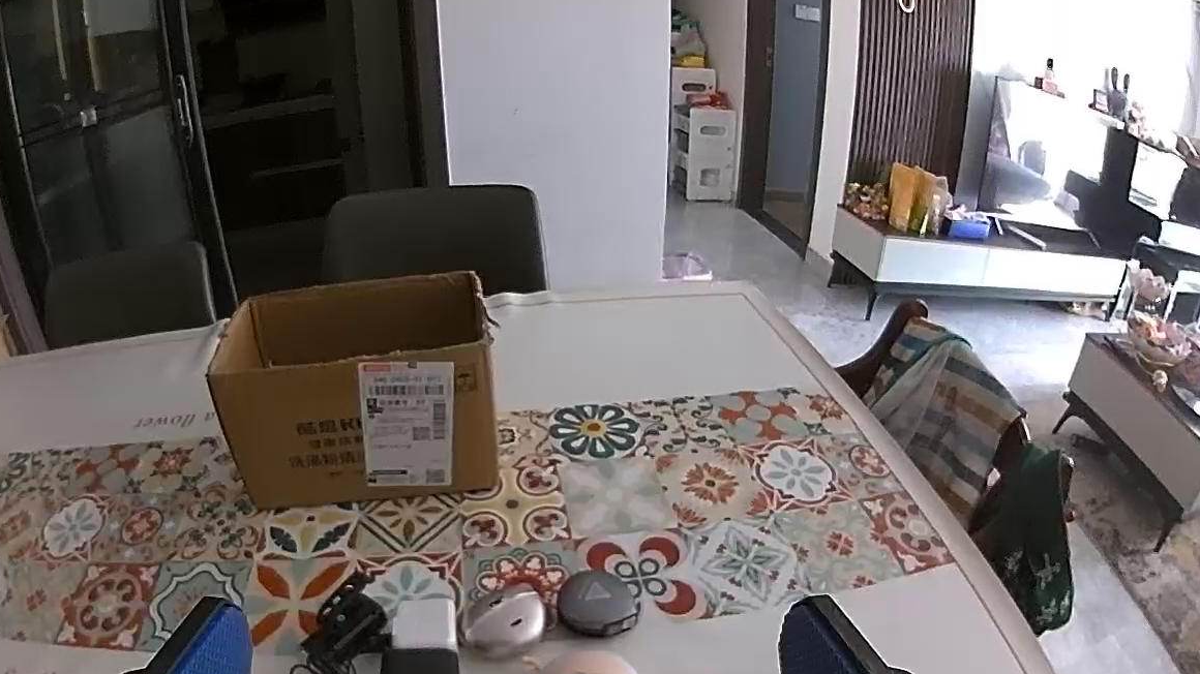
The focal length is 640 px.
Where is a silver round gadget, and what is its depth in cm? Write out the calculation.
Location: (504, 623)
Edge pixels: (461, 639), (544, 609)
Apparent size = √((544 - 461)² + (639 - 609)²) = 88 px
Physical size ≈ 6.3 cm
Distance = focal length · physical size / apparent size = 640 · 6.3 / 88 = 45.8 cm
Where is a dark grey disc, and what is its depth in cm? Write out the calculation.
Location: (597, 600)
Edge pixels: (555, 599), (640, 608)
Apparent size = √((640 - 555)² + (608 - 599)²) = 85 px
Physical size ≈ 6.2 cm
Distance = focal length · physical size / apparent size = 640 · 6.2 / 85 = 46.7 cm
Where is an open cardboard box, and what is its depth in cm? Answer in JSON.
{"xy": [362, 401], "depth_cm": 50.7}
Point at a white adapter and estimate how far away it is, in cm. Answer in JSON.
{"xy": [426, 623], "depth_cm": 42.9}
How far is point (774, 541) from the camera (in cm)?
51.0
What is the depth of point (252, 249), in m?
2.403
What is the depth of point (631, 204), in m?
1.712
